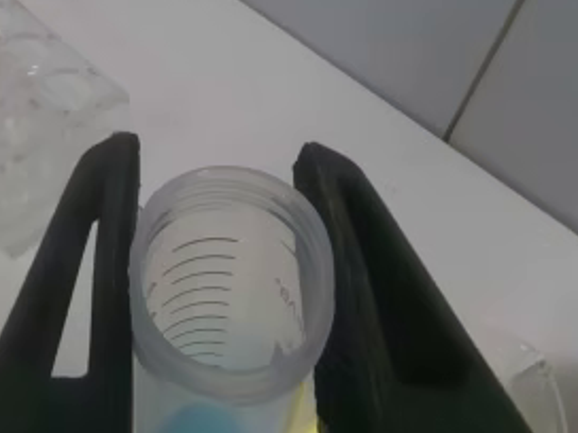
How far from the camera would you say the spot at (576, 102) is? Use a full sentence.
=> From the lens, the spot at (576, 102) is about 0.398 m away.
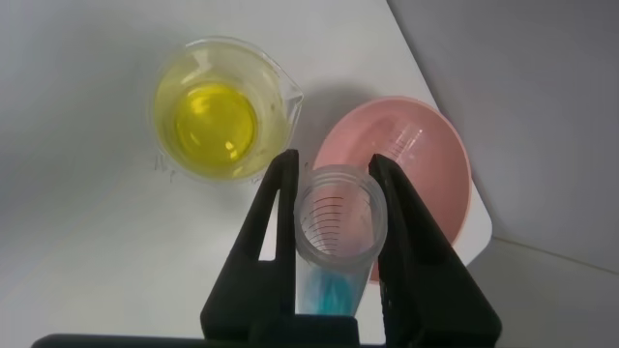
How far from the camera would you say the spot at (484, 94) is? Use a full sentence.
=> From the lens, the spot at (484, 94) is about 0.290 m away.
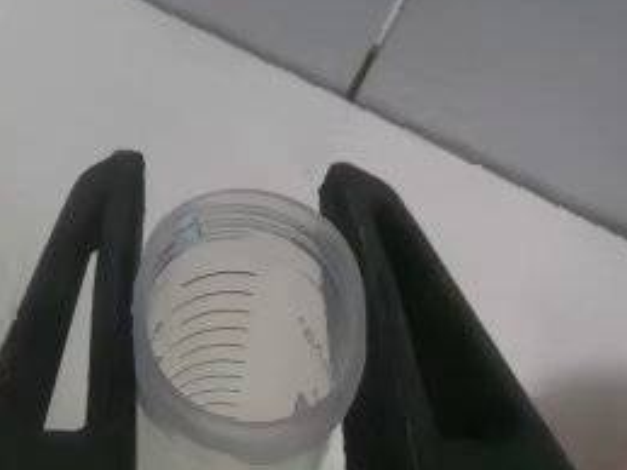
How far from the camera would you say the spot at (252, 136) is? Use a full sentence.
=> From the lens, the spot at (252, 136) is about 0.376 m away.
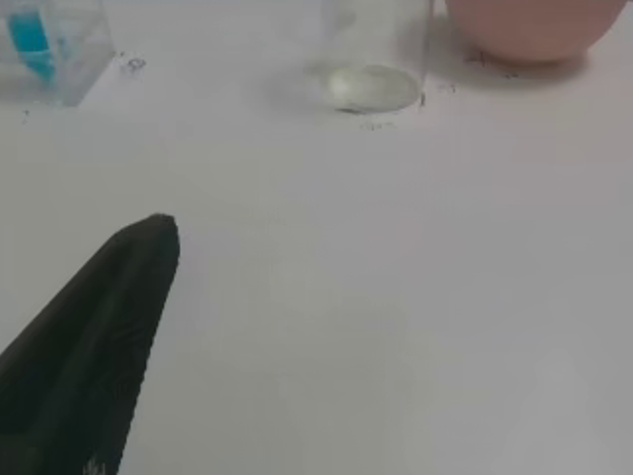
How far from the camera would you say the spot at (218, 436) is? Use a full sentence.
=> From the lens, the spot at (218, 436) is about 0.250 m away.
